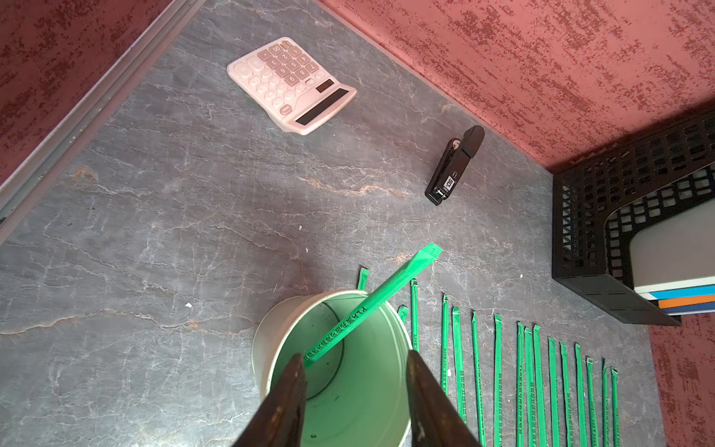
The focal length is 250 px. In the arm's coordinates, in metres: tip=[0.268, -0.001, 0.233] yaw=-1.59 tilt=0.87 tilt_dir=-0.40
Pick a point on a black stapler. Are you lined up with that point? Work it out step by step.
Black stapler: at (454, 167)
Going straight down, the gripper lands at: (276, 327)
Gap right in the picture: about 0.259 m
Gap up in the picture: about 0.229 m
Picture right, in the arm's axes = (cos(yaw), sin(yaw)) = (cos(-1.59), sin(-1.59)) = (-0.019, -1.000)
Picture up, in the arm's axes = (-sin(yaw), cos(yaw)) = (1.000, -0.019)
Move = gap right * picture right + gap up * picture up = 0.259 * (-0.019, -1.000) + 0.229 * (1.000, -0.019) = (0.224, -0.263) m
Goal = tip + move = (0.268, -0.001) + (0.224, -0.263) = (0.492, -0.264) m
Distance to move = sqrt(0.224^2 + (-0.263)^2) = 0.345 m
Lined up (within 0.02 m)? 0.345 >= 0.02, so no
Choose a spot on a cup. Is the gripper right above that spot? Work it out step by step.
Cup: at (363, 398)
Going straight down, the gripper lands at: (276, 327)
Gap right in the picture: about 0.067 m
Gap up in the picture: about -0.051 m
Picture right, in the arm's axes = (cos(yaw), sin(yaw)) = (cos(-1.59), sin(-1.59)) = (-0.019, -1.000)
Picture up, in the arm's axes = (-sin(yaw), cos(yaw)) = (1.000, -0.019)
Move = gap right * picture right + gap up * picture up = 0.067 * (-0.019, -1.000) + (-0.051) * (1.000, -0.019) = (-0.052, -0.066) m
Goal = tip + move = (0.268, -0.001) + (-0.052, -0.066) = (0.216, -0.067) m
Distance to move = sqrt((-0.052)^2 + (-0.066)^2) = 0.084 m
Lined up (within 0.02 m)? 0.084 >= 0.02, so no
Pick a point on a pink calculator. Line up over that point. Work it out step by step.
Pink calculator: at (289, 84)
Going straight down, the gripper lands at: (276, 327)
Gap right in the picture: about -0.014 m (as if seen from straight overhead; perspective puts the point's pixel right of the landing spot)
Gap up in the picture: about 0.299 m
Picture right, in the arm's axes = (cos(yaw), sin(yaw)) = (cos(-1.59), sin(-1.59)) = (-0.019, -1.000)
Picture up, in the arm's axes = (-sin(yaw), cos(yaw)) = (1.000, -0.019)
Move = gap right * picture right + gap up * picture up = -0.014 * (-0.019, -1.000) + 0.299 * (1.000, -0.019) = (0.299, 0.008) m
Goal = tip + move = (0.268, -0.001) + (0.299, 0.008) = (0.567, 0.007) m
Distance to move = sqrt(0.299^2 + 0.008^2) = 0.299 m
Lined up to begin with (within 0.02 m)? 0.299 >= 0.02, so no
